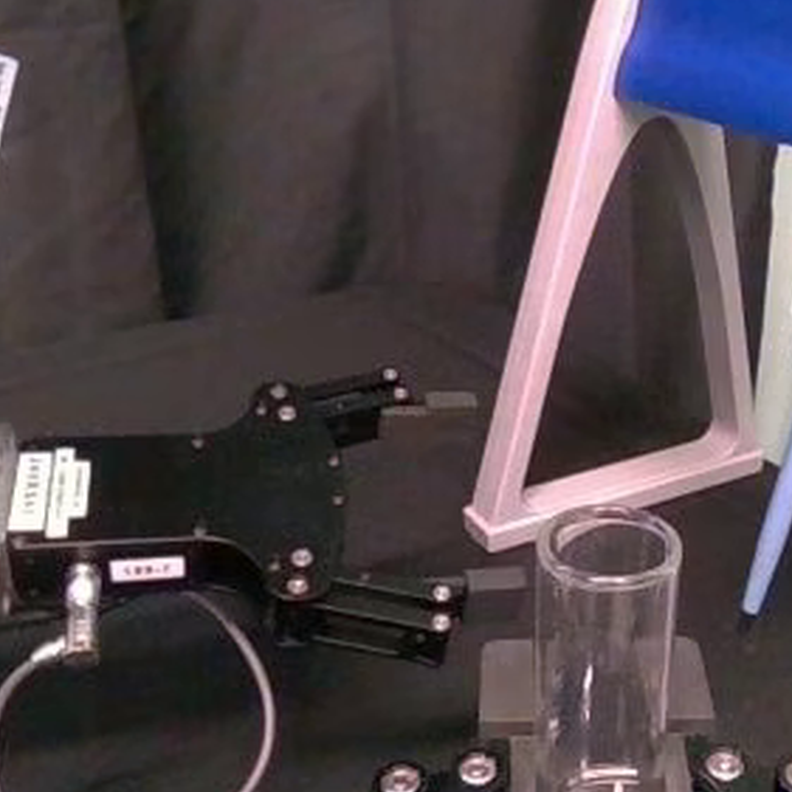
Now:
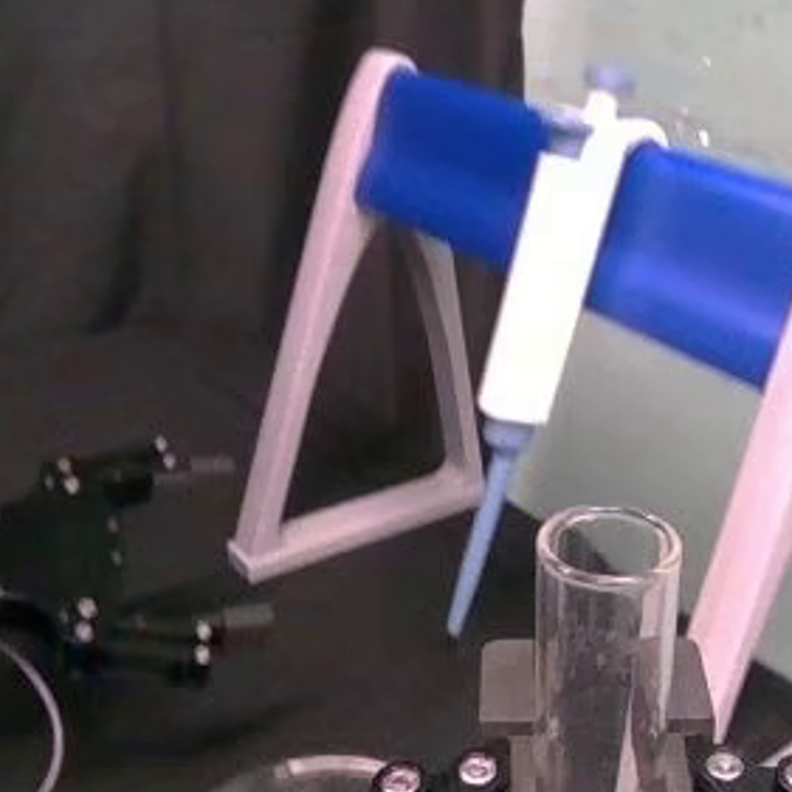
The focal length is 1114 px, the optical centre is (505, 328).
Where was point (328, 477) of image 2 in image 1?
[574, 442]
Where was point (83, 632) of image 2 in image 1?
[295, 586]
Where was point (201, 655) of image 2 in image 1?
[438, 622]
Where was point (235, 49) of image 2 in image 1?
out of view
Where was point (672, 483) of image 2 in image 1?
out of view
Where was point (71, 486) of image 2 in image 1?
[286, 414]
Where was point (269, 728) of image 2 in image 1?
hidden
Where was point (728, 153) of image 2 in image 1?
out of view
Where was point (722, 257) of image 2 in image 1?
out of view
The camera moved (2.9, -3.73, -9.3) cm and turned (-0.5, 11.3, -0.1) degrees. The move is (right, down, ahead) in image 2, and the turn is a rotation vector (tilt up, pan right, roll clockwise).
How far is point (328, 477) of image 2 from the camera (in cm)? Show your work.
Same point in image 1: (574, 442)
Lens distortion: small
With the camera's turn undone = (574, 442) rotated by (0.5, -11.3, 0.1) degrees = (353, 433)
Shift in y = 433 − 477 = -44 px
Pixels from centre = 433 − 328 = 105 px
Depth = (focal length × move down − pixels from centre × move ahead) ÷ shift = (1114 × (-3.73) − 105 × (-9.3)) ÷ (-44) = (-4155.22 − (-976.5)) ÷ (-44) = -3178.72 ÷ (-44) = 72.2 cm
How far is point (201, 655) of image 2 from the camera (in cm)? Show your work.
Same point in image 1: (438, 622)
Lens distortion: small
With the camera's turn undone = (438, 622) rotated by (0.5, -11.3, 0.1) degrees = (212, 621)
Shift in y = 621 − 655 = -34 px
Pixels from centre = 621 − 328 = 293 px
Depth = (focal length × move down − pixels from centre × move ahead) ÷ shift = (1114 × (-3.73) − 293 × (-9.3)) ÷ (-34) = (-4155.22 − (-2724.9)) ÷ (-34) = -1430.32 ÷ (-34) = 42.1 cm
